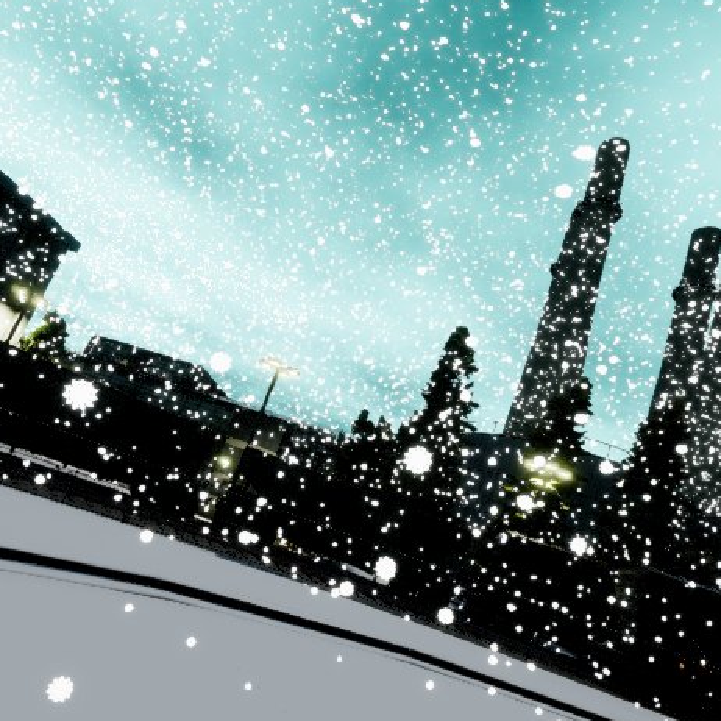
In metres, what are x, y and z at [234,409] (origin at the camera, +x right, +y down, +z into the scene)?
(-8.79, 3.60, 33.81)

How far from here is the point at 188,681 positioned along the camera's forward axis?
18.5ft

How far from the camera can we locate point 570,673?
19389mm

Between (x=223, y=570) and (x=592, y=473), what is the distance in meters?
30.9

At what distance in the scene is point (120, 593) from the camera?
8164mm

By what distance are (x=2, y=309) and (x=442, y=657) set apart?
121 ft

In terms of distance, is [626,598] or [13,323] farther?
[13,323]

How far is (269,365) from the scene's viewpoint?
97.2ft

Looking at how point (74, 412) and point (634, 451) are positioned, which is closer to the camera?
point (74, 412)

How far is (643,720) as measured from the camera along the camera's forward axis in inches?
579

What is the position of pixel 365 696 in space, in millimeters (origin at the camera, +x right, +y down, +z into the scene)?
(77, 5518, 7715)

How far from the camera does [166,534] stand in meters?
16.2

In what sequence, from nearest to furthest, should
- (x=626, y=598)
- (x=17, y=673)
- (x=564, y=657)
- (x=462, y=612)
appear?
(x=17, y=673), (x=626, y=598), (x=564, y=657), (x=462, y=612)

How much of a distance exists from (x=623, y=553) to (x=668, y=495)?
15.7ft

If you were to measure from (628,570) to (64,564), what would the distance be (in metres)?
22.9

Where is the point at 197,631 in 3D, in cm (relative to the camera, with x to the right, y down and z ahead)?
(-271, 451, 772)

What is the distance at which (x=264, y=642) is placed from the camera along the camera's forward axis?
28.1 ft

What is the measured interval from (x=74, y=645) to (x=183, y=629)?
2418mm

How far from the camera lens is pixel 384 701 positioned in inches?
309

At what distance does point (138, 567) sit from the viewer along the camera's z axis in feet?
31.0

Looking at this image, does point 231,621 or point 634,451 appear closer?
point 231,621

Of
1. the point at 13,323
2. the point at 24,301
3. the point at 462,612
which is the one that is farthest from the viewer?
the point at 13,323

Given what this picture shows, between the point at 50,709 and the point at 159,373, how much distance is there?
3786 cm
